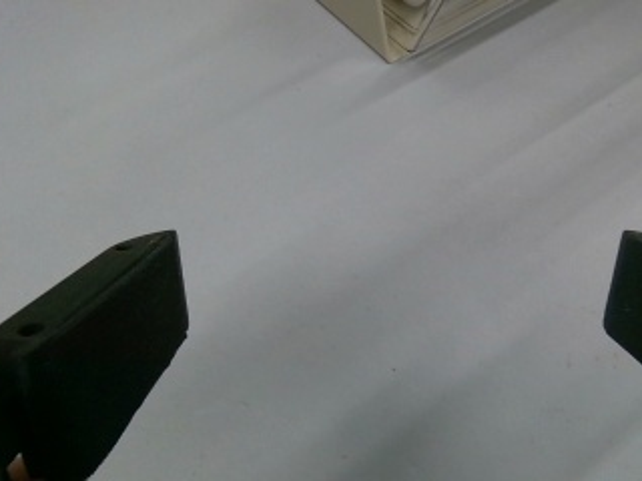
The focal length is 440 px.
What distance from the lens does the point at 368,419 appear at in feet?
0.464

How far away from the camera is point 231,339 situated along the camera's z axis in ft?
0.534

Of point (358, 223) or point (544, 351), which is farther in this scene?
point (358, 223)

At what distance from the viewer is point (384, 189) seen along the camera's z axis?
18.2cm

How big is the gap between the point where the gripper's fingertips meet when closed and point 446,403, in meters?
0.062

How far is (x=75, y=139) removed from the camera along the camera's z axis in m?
0.228

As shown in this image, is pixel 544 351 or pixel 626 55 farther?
pixel 626 55

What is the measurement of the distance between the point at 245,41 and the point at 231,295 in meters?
0.150

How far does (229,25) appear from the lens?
25.4 cm

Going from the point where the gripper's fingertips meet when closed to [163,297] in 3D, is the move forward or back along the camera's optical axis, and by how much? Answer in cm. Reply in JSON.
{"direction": "back", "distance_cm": 2.4}

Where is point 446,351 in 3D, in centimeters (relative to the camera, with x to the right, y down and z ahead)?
(4.3, 3.8, 14.7)

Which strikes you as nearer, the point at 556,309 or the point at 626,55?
the point at 556,309

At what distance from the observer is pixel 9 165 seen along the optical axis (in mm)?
227

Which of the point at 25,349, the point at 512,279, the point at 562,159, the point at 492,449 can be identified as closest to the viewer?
the point at 25,349

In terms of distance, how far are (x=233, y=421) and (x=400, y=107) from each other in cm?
15.1

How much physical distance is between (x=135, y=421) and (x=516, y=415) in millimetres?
128

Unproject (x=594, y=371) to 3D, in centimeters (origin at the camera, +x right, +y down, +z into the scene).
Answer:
(9.0, 4.3, 13.5)

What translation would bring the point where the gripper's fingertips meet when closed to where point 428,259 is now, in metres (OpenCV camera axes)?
(0.020, 0.005, 0.054)

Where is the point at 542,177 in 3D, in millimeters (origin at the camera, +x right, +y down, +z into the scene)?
(92, -26, 172)

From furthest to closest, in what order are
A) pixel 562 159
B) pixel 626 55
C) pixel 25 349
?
pixel 626 55 → pixel 562 159 → pixel 25 349

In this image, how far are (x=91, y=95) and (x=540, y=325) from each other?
0.245 metres

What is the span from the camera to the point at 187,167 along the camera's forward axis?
0.678ft

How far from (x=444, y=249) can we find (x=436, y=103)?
0.077m

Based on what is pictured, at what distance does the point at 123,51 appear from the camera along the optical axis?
0.257 meters

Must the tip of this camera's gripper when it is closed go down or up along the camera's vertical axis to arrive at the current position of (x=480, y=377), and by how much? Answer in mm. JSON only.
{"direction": "down", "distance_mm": 44}

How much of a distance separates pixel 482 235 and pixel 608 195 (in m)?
0.055

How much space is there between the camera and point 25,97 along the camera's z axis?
0.250 metres
